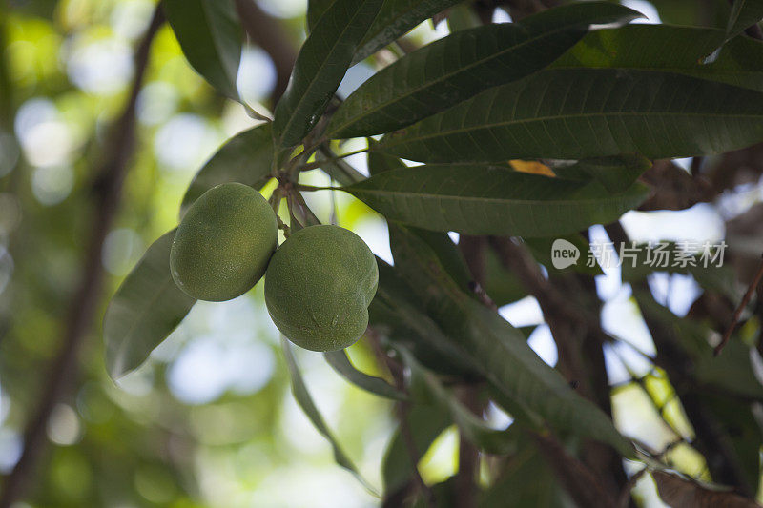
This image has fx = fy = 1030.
Along the camera's viewing axis, the thin twig seen at (331, 159) is 71.2 centimeters out.
Straight-line distance, pixel (484, 165) to the green mango seen at (321, 287): 16.3 centimeters.
Measured from the camera, the green mango seen at (321, 287) is 60.2 centimeters away.
The camera is separated from the green leaf seen at (490, 199) by 70.0 centimeters.
Pixel (484, 165) sits 69.8 centimeters from the camera.
